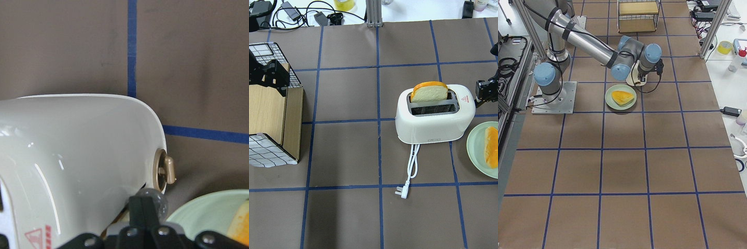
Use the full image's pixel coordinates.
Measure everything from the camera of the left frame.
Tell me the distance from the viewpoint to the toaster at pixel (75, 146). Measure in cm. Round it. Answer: That's 14 cm.
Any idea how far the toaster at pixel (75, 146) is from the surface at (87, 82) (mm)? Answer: Close to 162 mm.
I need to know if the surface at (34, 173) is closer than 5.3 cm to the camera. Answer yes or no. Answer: no
